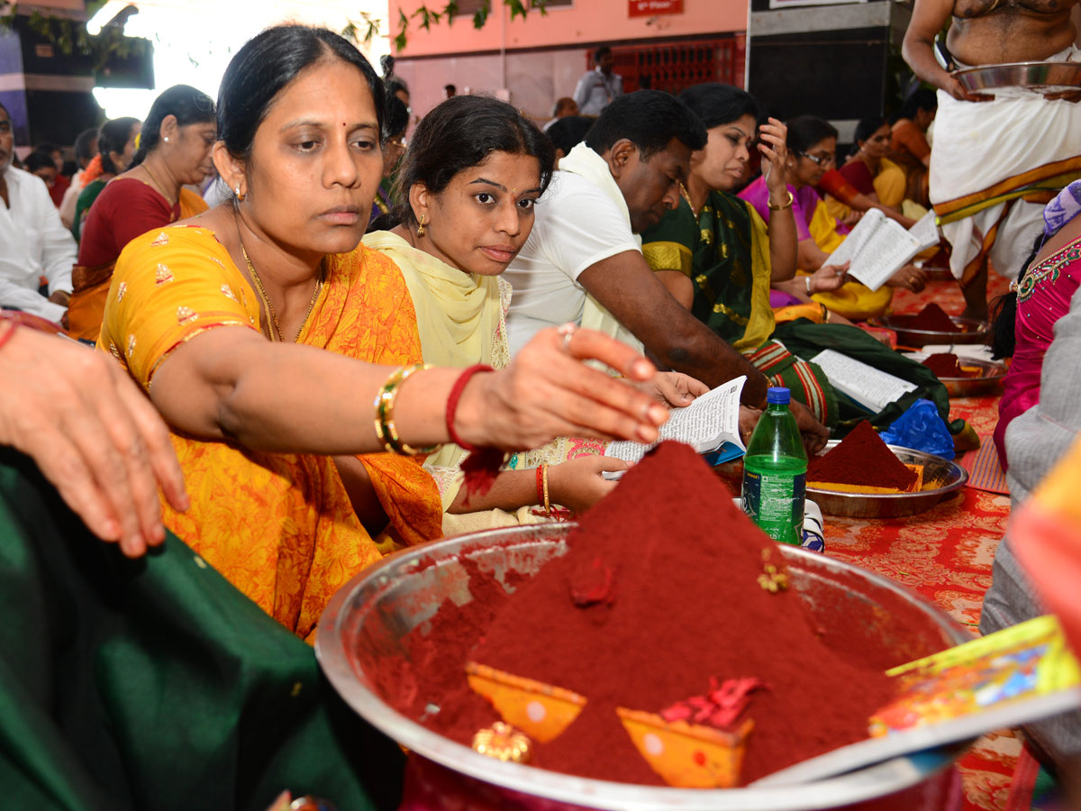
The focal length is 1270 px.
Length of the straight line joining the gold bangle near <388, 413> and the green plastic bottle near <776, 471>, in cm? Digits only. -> 65.0
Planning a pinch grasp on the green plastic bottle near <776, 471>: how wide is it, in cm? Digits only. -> 7.8
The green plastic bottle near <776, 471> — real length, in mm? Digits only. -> 188
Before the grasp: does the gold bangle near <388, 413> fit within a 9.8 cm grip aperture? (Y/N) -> Y
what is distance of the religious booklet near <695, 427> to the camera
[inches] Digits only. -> 64.2
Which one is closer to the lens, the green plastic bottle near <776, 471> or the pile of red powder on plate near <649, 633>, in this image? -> pile of red powder on plate
